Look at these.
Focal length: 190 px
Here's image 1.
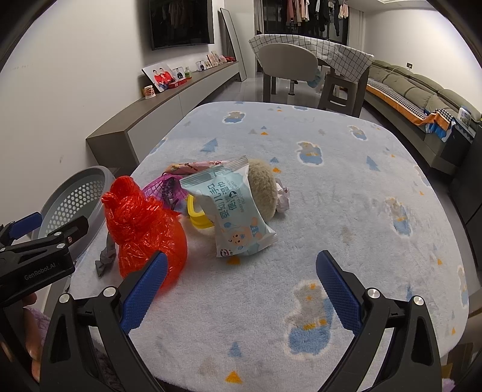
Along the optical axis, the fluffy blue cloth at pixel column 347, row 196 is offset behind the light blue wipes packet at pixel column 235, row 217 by 0.09m.
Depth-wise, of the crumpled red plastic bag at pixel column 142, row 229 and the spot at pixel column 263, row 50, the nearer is the crumpled red plastic bag at pixel column 142, row 229.
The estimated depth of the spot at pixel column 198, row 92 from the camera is 1.26m.
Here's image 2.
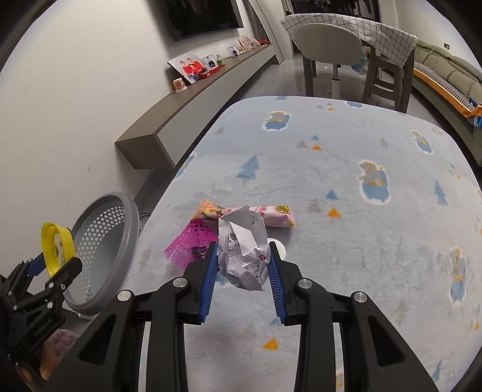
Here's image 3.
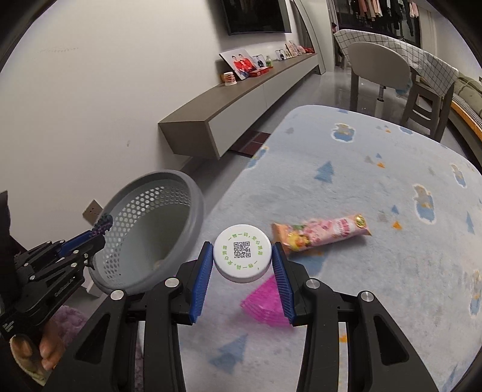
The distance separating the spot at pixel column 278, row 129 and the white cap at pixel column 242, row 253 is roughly 0.36m.
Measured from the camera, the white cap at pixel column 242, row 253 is 0.11m away.
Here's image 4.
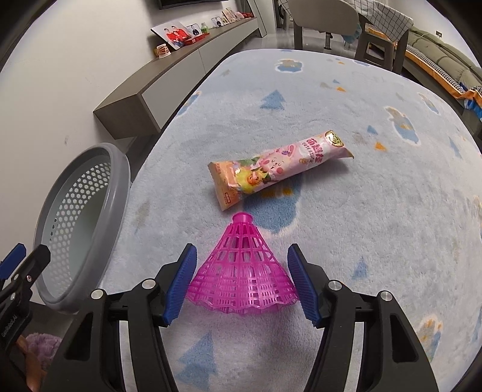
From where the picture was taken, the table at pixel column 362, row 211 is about 0.14m away.
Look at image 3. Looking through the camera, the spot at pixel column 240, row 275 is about 0.11m away.
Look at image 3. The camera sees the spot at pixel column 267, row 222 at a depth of 0.25m.
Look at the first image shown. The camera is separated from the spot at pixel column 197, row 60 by 1.61m.
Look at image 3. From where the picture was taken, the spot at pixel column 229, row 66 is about 0.94m away.
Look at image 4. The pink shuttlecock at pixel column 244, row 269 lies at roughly 0.11m from the camera.
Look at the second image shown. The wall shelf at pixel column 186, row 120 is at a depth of 0.80m.
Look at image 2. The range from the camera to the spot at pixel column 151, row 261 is 0.24m.
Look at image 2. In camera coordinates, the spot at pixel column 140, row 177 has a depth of 0.93m.
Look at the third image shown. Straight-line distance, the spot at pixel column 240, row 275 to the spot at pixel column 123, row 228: 0.39m.
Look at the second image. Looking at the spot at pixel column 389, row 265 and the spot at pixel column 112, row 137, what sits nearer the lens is the spot at pixel column 389, row 265.
